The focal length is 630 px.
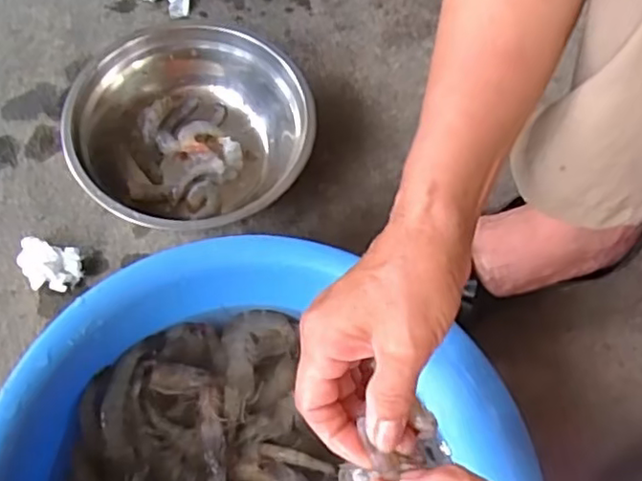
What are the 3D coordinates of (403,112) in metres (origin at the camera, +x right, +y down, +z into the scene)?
(0.081, -0.128, 0.635)

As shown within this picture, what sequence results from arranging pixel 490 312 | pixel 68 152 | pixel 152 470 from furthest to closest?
1. pixel 490 312
2. pixel 68 152
3. pixel 152 470

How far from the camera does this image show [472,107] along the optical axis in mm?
313

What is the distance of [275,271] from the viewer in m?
0.434

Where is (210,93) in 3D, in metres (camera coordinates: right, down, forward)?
(-0.109, -0.145, 0.607)

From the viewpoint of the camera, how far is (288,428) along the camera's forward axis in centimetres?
45.0

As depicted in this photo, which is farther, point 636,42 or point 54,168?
point 54,168

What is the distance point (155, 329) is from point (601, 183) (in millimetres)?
300

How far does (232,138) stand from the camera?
23.31 inches

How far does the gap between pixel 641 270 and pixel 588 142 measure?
30.6 centimetres

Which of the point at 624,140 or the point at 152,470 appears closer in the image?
the point at 624,140

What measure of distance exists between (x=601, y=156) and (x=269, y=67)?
0.313m

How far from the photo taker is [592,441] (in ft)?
1.706

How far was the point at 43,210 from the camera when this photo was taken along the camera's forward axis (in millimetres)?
549

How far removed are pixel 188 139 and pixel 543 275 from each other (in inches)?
12.78

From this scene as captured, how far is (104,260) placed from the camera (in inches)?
21.12

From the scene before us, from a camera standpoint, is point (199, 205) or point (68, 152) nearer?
point (68, 152)

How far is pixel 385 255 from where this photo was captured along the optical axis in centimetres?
30.6

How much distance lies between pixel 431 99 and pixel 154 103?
34.2 cm

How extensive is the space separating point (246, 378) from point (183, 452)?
2.64 inches

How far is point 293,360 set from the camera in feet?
1.521

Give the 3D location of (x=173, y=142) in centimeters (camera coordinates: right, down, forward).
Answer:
(-13.9, -9.3, 57.8)

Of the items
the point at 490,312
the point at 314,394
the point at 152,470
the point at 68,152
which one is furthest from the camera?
the point at 490,312
